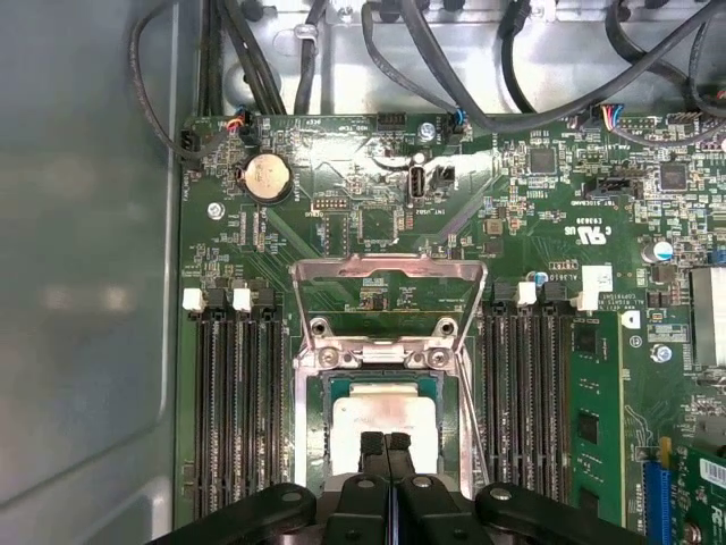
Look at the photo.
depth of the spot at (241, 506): 4.0 in
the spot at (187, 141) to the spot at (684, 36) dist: 8.3 in
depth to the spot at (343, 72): 8.7 in
